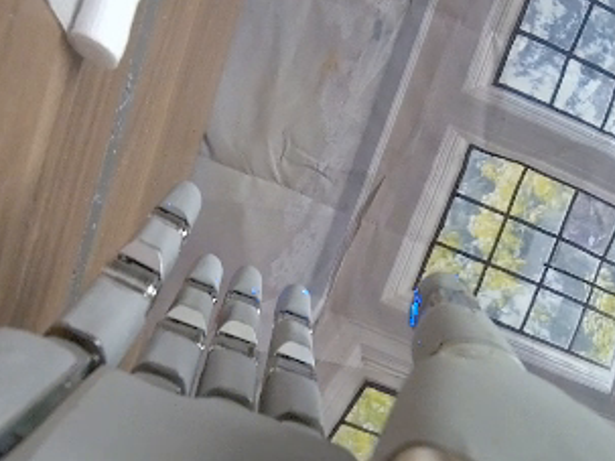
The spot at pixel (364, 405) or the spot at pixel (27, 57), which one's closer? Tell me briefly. The spot at pixel (27, 57) is the nearer one.
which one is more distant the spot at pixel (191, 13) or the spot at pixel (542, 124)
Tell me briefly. The spot at pixel (542, 124) is the farther one.
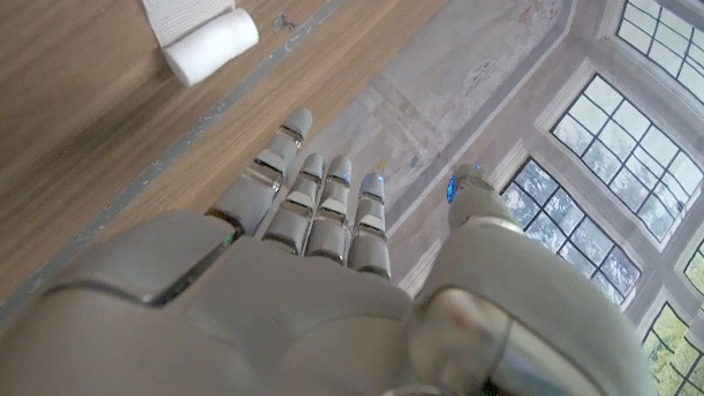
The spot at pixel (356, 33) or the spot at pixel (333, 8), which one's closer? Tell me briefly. The spot at pixel (333, 8) is the nearer one.
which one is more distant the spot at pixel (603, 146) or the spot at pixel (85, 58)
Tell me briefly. The spot at pixel (603, 146) is the farther one.
